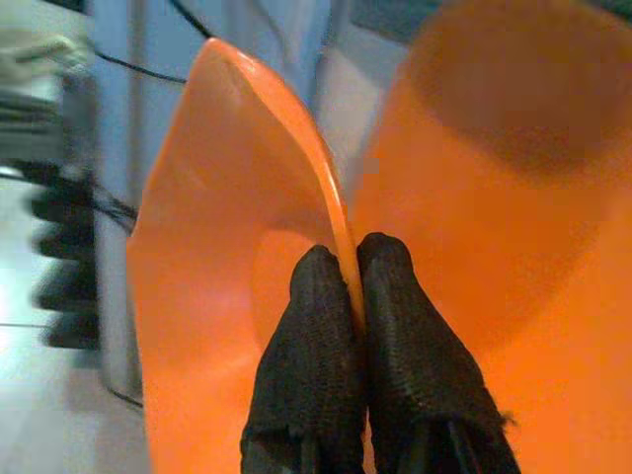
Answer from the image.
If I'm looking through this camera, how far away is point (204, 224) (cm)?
It's 20.7 centimeters away.
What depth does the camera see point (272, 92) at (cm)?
About 9.8 centimeters from the camera.
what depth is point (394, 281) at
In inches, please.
The depth is 2.8 inches.
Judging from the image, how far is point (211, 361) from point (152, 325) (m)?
Straight line: 0.041 meters.
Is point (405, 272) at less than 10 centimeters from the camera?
yes
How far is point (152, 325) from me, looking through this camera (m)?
Close to 0.226 meters.
